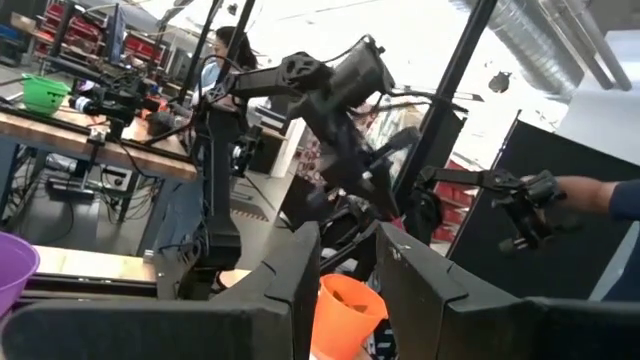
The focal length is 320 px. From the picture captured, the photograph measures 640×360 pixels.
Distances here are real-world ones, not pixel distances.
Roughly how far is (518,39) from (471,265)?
2.823 meters

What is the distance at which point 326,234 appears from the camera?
1892 mm

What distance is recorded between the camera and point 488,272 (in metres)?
1.872

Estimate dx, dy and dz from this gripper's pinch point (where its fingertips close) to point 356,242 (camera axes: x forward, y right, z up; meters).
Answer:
(0.615, 0.067, -0.114)

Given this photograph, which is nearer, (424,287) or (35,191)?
(424,287)

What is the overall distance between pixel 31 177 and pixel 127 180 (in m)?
0.696

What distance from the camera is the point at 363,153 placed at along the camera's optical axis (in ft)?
1.419

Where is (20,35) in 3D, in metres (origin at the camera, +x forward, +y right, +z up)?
(4.033, -3.782, 1.847)

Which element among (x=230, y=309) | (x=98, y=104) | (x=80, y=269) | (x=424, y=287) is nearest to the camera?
(x=230, y=309)

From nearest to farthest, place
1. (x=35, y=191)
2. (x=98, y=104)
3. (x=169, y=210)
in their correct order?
(x=98, y=104), (x=169, y=210), (x=35, y=191)

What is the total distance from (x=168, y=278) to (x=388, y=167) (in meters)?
0.471

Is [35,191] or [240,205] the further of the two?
[240,205]

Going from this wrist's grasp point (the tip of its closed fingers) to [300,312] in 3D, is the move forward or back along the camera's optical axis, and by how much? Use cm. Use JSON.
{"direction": "back", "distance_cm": 4.5}

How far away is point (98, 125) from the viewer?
55.27 inches

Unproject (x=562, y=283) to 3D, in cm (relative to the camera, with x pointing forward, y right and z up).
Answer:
(180.0, 135.0, -56.6)

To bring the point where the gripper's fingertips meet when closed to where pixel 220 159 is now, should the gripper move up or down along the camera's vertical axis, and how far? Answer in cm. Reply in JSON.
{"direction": "up", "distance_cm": 6.3}

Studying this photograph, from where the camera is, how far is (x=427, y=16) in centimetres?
393.2

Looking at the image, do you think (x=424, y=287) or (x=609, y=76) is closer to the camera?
(x=424, y=287)

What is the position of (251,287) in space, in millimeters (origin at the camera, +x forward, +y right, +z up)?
(63, -14, -20)

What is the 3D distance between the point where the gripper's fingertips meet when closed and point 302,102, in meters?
0.361

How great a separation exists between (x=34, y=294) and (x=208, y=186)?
0.293 m

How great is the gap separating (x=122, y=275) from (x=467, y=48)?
2.754 ft

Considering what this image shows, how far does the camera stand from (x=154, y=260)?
2.177 ft

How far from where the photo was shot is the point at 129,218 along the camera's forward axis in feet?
7.890

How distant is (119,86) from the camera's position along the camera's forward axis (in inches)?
53.98

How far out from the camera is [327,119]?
43.5 cm

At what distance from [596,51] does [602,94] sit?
443mm
